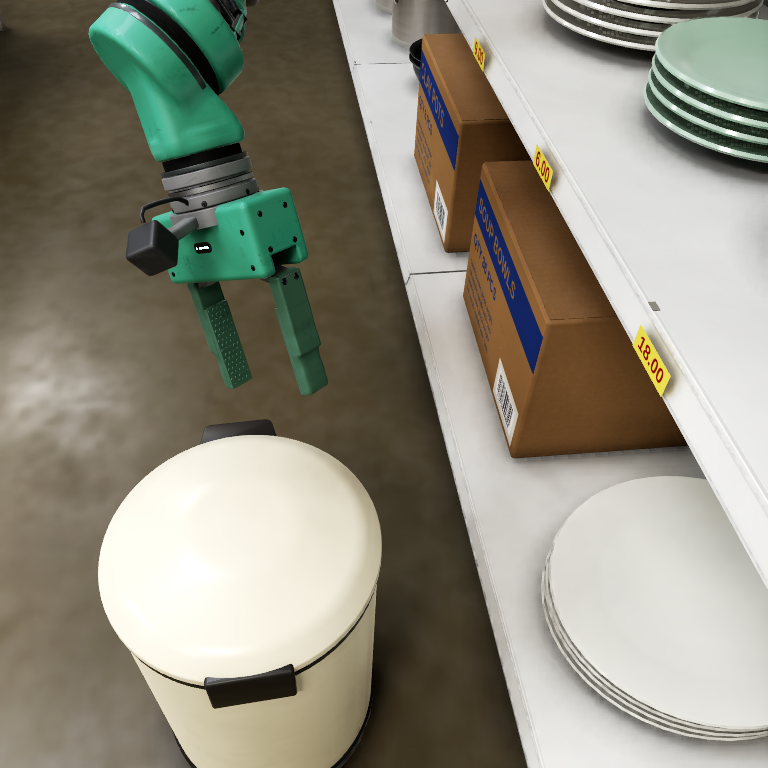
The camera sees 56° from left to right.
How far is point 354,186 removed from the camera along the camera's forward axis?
5.645ft

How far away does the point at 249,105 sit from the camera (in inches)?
78.32

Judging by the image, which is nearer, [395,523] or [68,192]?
[395,523]

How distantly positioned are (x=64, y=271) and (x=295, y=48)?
121.8 centimetres

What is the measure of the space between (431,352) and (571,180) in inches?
22.01

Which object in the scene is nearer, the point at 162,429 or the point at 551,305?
the point at 551,305

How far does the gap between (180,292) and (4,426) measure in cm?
41.7

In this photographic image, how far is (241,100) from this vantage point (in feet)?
6.589

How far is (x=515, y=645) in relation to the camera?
822 millimetres

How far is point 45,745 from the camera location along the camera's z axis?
850 mm

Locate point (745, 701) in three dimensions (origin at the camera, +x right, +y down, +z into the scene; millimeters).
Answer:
(367, 322, 725)

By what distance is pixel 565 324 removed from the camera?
2.700 ft

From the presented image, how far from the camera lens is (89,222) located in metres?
1.581

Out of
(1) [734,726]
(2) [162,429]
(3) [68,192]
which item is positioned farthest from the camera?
(3) [68,192]

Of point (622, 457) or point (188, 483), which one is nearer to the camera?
point (188, 483)

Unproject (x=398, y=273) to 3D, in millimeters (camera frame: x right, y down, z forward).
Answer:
(30, -231, 1494)

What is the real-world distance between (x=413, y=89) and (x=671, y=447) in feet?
3.897

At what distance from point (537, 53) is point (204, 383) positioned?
768mm

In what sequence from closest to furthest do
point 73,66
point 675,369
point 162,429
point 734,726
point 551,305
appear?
1. point 675,369
2. point 734,726
3. point 551,305
4. point 162,429
5. point 73,66

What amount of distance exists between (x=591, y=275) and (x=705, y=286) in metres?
0.370

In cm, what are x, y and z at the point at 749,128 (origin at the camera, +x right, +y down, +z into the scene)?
(32.0, -22.4, 62.6)

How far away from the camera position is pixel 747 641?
0.776 m

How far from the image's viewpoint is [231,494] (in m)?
0.640
